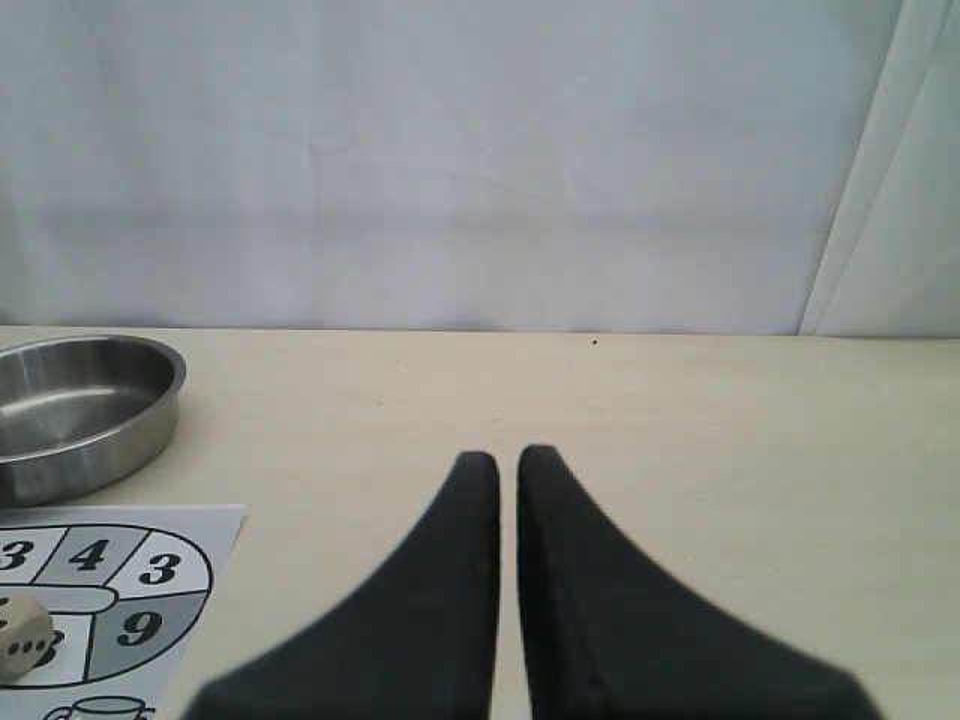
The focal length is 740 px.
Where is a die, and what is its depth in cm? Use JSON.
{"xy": [24, 618], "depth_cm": 35.3}
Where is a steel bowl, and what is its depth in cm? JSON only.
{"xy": [87, 404], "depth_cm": 57.8}
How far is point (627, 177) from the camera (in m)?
0.656
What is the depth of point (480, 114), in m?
0.634
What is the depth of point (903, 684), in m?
0.352
